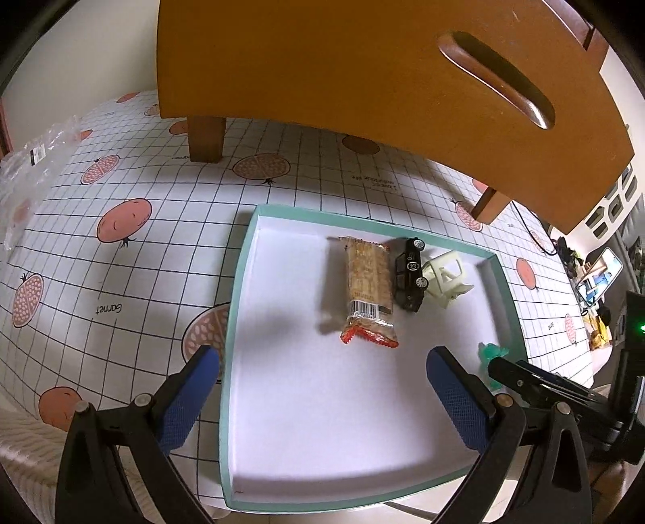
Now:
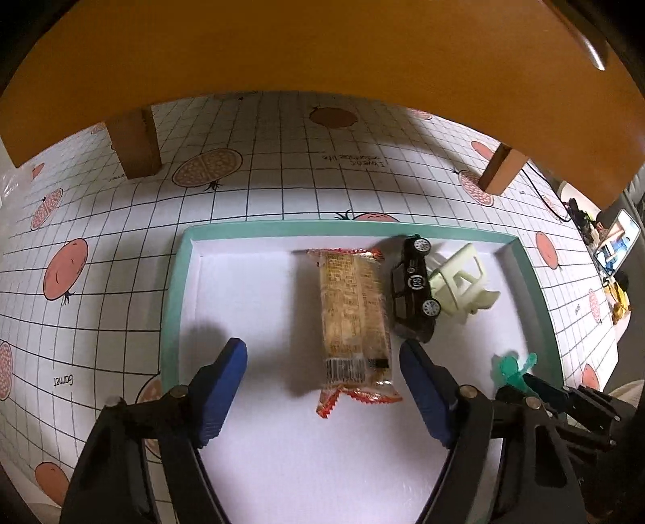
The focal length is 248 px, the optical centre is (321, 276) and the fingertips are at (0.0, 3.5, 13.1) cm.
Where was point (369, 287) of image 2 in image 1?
[381, 265]
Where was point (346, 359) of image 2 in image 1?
[364, 302]
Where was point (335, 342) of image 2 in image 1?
[358, 291]
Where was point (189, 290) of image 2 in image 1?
[251, 251]
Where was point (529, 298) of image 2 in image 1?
[502, 302]
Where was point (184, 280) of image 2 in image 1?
[250, 244]
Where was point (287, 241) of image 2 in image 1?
[325, 228]
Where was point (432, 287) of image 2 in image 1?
[423, 273]
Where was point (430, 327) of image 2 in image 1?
[420, 296]
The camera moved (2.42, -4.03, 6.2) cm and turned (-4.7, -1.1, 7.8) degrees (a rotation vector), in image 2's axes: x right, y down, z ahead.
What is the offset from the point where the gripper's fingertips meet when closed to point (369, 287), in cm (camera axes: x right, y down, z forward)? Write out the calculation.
Match in image 1: (381, 265)
Lens distortion: small
With the camera's turn undone = (381, 265) rotated by (4.7, 1.1, -7.8) degrees = (383, 236)
Parallax in y = 236 − 287 = -51 px
Pixels from centre = 236 − 276 = -40 px
Depth = (focal length × move down − pixels from centre × move ahead) ÷ parallax = (248 × (-4.03) − (-40) × 6.2) ÷ (-51) = (-999.44 − (-248)) ÷ (-51) = -751.44 ÷ (-51) = 14.7 cm
Right of the camera = (x − centre x) × depth ÷ focal length = (369 − 321) × 14.7 ÷ 248 = 2.8 cm
Down from the camera = (y − centre y) × depth ÷ focal length = (287 − 276) × 14.7 ÷ 248 = 0.7 cm
From the fingertips = (right, down, depth) − fingertips = (2.8, 0.7, 14.7) − (0.0, 3.5, 13.1) = (2.8, -2.8, 1.6) cm
Between the fingers? no
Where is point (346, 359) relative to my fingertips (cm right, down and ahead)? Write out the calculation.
Match in image 1: (364, 302)
Lens distortion: small
With the camera's turn undone = (364, 302) rotated by (4.7, 1.1, -7.8) degrees = (370, 275)
Parallax in y = 275 − 359 = -84 px
Pixels from centre = 275 − 276 = -1 px
Depth = (focal length × move down − pixels from centre × move ahead) ÷ parallax = (248 × (-4.03) − (-1) × 6.2) ÷ (-84) = (-999.44 − (-6.2)) ÷ (-84) = -993.24 ÷ (-84) = 11.8 cm
Right of the camera ≈ 1.2 cm
Down from the camera ≈ 4.1 cm
From the fingertips = (right, down, depth) − fingertips = (1.2, 4.1, 11.8) − (0.0, 3.5, 13.1) = (1.2, 0.6, -1.3) cm
Between the fingers? yes
